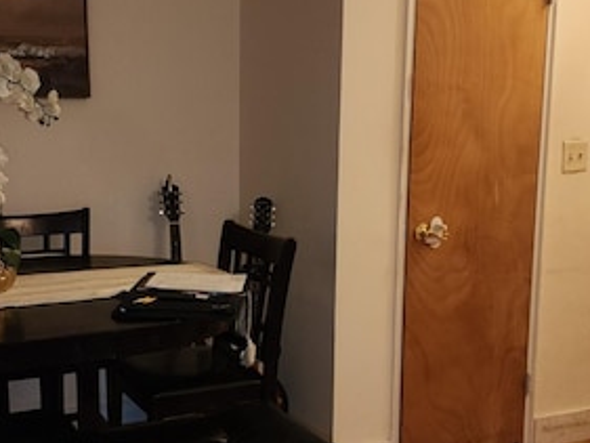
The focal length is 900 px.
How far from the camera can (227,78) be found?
3.76m

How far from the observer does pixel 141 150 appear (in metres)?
3.61

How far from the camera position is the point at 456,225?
3367 millimetres

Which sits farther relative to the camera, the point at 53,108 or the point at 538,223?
the point at 538,223

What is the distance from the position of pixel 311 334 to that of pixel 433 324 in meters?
0.46

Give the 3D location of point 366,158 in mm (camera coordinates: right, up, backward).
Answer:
(245, 217, -3182)

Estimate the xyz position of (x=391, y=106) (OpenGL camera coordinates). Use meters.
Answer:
(0.33, 0.40, -3.20)

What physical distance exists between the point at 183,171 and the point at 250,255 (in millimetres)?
956

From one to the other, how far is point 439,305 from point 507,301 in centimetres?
30

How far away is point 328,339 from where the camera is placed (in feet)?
10.7

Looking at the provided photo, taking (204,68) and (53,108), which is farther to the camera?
(204,68)

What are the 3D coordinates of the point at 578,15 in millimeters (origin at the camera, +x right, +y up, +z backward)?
(1046, 759, -3476)

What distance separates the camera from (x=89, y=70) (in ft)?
11.4

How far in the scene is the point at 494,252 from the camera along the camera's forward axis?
3.46 meters

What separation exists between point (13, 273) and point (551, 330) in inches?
85.3

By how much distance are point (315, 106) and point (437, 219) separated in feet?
1.98

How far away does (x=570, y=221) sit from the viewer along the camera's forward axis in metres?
3.59

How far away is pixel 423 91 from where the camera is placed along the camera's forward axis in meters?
3.23

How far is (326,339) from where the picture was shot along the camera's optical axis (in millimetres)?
3270

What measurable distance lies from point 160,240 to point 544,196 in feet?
5.00

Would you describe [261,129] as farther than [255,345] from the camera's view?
Yes
